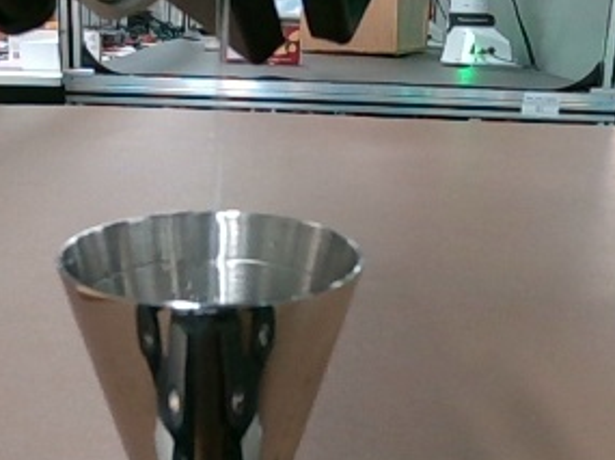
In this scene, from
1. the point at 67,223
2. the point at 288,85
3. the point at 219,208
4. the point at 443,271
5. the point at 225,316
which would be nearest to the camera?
the point at 225,316

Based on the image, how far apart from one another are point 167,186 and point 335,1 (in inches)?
21.35

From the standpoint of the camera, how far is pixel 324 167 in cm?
83.9

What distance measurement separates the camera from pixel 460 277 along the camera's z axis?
506 mm

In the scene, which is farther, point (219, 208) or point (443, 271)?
point (219, 208)

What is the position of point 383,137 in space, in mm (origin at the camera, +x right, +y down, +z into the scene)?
(94, -116, 1059)

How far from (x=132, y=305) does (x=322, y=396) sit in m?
0.243

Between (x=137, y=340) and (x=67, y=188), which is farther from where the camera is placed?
(x=67, y=188)

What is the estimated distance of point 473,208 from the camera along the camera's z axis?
27.20 inches

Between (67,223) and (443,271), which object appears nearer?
(443,271)

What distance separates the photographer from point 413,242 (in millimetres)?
578

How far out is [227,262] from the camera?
0.142 m

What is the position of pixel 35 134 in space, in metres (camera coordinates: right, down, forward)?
(-0.321, -0.112, 0.971)

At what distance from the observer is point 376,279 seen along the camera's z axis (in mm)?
494

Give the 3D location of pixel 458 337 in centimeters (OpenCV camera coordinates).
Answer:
(7.3, 5.3, 41.2)

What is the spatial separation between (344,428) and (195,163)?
555 mm

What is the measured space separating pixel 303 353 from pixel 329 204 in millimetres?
563

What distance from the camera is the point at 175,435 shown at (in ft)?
0.376

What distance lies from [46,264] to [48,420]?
7.81 inches

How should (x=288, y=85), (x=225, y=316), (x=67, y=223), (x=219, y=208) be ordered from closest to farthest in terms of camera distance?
(x=225, y=316), (x=67, y=223), (x=219, y=208), (x=288, y=85)

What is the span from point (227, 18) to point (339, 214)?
44.2 cm

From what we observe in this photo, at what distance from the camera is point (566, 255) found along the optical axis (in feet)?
1.851

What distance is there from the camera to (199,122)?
1127 mm
